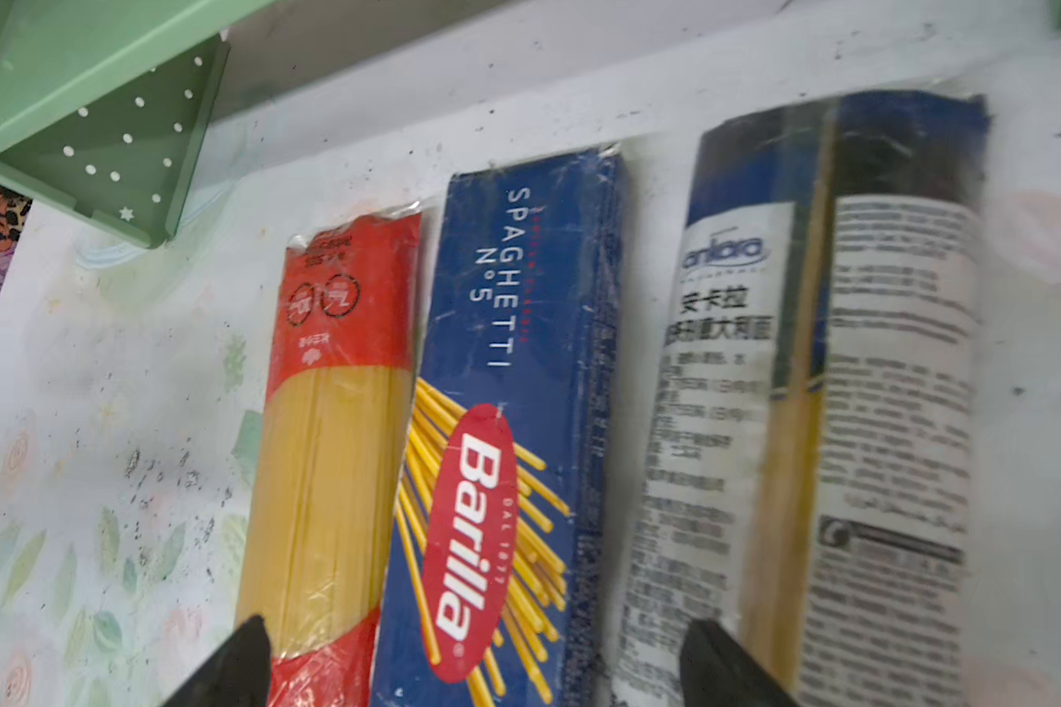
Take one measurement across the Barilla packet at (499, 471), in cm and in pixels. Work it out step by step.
True size ≈ 7.2 cm
Edges: (404, 462), (603, 481)
Size in the image = √((603 - 404)² + (481 - 462)²) = 200 px
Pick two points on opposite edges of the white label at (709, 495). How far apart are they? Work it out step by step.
True size ≈ 3.0 cm
Edges: (644, 485), (752, 503)
Size in the image = √((752 - 644)² + (503 - 485)²) = 109 px
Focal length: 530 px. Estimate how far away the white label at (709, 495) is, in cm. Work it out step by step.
Depth = focal length × true size / size in the image = 530 × 3.0 / 109 = 14.6 cm
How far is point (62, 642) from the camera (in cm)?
33.5
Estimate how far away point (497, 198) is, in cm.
20.7
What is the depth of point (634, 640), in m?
0.150
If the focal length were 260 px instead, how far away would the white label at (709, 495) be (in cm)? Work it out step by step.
Depth = focal length × true size / size in the image = 260 × 3.0 / 109 = 7.2 cm
